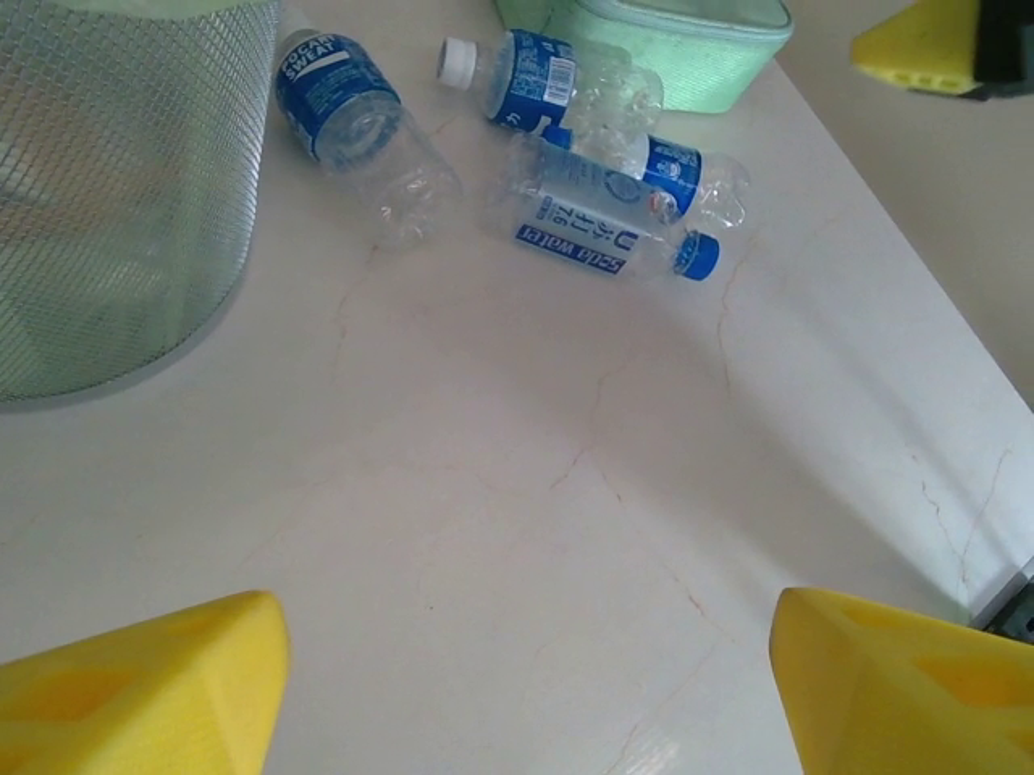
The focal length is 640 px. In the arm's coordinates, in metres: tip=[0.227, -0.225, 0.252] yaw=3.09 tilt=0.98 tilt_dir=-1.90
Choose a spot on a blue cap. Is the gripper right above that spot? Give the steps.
Blue cap: pixel (698, 257)
Spot straight below the gripper: (334, 686)
Gap right in the image ≈ 0.208 m
Gap up in the image ≈ 0.269 m
Image right, in the arm's axes = (cos(yaw), sin(yaw)) = (cos(3.09), sin(3.09)) = (-0.999, 0.052)
Image up, in the arm's axes = (-sin(yaw), cos(yaw)) = (-0.052, -0.999)
Move = gap right · image right + gap up · image up = 0.208 · (-0.999, 0.052) + 0.269 · (-0.052, -0.999) = (-0.222, -0.258) m
New position = tip + move = (0.227, -0.225) + (-0.222, -0.258) = (0.005, -0.483) m
Length of the move = √((-0.222)² + (-0.258)²) = 0.340 m
Lined up (within 0.02 m)? 0.340 ≥ 0.02, so no
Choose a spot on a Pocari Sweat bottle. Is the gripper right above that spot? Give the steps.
Pocari Sweat bottle: pixel (349, 120)
Spot straight below the gripper: (334, 686)
Gap right in the image ≈ -0.033 m (measured parallel to the ground, though from here the point appears right of the landing spot)
Gap up in the image ≈ 0.290 m
Image right, in the arm's axes = (cos(yaw), sin(yaw)) = (cos(3.09), sin(3.09)) = (-0.999, 0.052)
Image up, in the arm's axes = (-sin(yaw), cos(yaw)) = (-0.052, -0.999)
Move = gap right · image right + gap up · image up = -0.033 · (-0.999, 0.052) + 0.290 · (-0.052, -0.999) = (0.018, -0.291) m
New position = tip + move = (0.227, -0.225) + (0.018, -0.291) = (0.245, -0.516) m
Length of the move = √(0.018² + (-0.291)²) = 0.292 m
Lined up (within 0.02 m)? 0.292 ≥ 0.02, so no
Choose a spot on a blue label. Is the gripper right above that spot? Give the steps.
Blue label: pixel (540, 89)
Spot straight below the gripper: (334, 686)
Gap right in the image ≈ 0.086 m
Gap up in the image ≈ 0.368 m
Image right, in the arm's axes = (cos(yaw), sin(yaw)) = (cos(3.09), sin(3.09)) = (-0.999, 0.052)
Image up, in the arm's axes = (-sin(yaw), cos(yaw)) = (-0.052, -0.999)
Move = gap right · image right + gap up · image up = 0.086 · (-0.999, 0.052) + 0.368 · (-0.052, -0.999) = (-0.105, -0.363) m
New position = tip + move = (0.227, -0.225) + (-0.105, -0.363) = (0.122, -0.588) m
Length of the move = √((-0.105)² + (-0.363)²) = 0.378 m
Lined up (within 0.02 m)? 0.378 ≥ 0.02, so no
